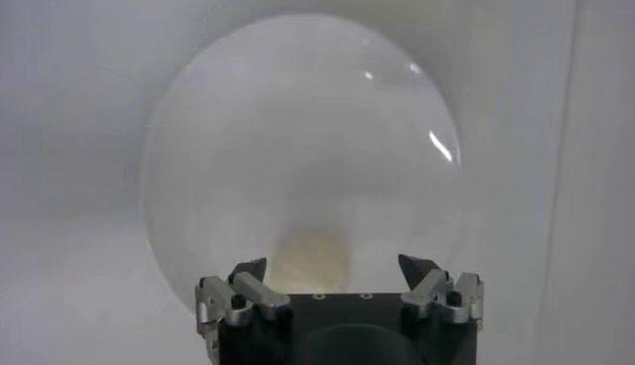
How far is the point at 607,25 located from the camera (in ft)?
1.351

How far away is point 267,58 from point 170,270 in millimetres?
205

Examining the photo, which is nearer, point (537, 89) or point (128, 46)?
point (128, 46)

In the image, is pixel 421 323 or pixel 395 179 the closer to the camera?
pixel 421 323

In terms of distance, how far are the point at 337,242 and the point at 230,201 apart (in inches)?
4.52

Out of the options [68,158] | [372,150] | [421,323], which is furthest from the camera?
[372,150]

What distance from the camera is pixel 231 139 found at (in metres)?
0.294

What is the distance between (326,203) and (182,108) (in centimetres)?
15.8

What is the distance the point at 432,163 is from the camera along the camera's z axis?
1.163 ft

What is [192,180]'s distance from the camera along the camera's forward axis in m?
0.287

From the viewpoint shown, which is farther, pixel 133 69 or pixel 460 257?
pixel 460 257

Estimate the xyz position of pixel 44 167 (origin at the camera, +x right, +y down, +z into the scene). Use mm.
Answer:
(-223, -17, 261)

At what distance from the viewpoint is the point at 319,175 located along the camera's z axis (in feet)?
1.064

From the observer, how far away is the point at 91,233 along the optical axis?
0.900 ft

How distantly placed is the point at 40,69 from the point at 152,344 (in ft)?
0.816

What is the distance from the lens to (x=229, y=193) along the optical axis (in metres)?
0.300

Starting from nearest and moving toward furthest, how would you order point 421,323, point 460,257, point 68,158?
point 421,323 → point 68,158 → point 460,257

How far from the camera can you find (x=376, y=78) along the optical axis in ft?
1.053

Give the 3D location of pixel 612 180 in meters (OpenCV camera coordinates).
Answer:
(0.404, -0.012, 0.446)

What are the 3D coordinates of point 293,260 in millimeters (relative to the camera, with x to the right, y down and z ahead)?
(-27, 71, 324)

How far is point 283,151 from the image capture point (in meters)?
0.311

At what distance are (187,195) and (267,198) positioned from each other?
0.234 ft

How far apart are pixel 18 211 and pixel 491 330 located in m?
0.506
